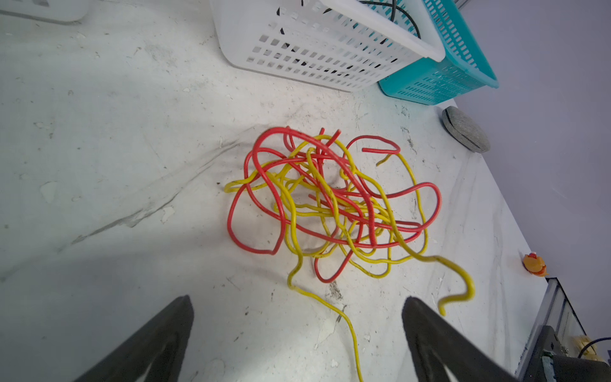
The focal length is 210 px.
1. What depth does the camera see the spot at pixel (240, 286) at? Measure in m.
approximately 0.147 m
2. Would you say the spot at pixel (549, 91) lies more than 0.3 m from where the camera is? Yes or no?
yes
3. Quick one: depth of the spot at pixel (302, 109)? Measure in m.
approximately 0.244 m
4. Tell me how far it is between the spot at pixel (205, 320) and the spot at pixel (324, 356). Measure in m.
approximately 0.092 m
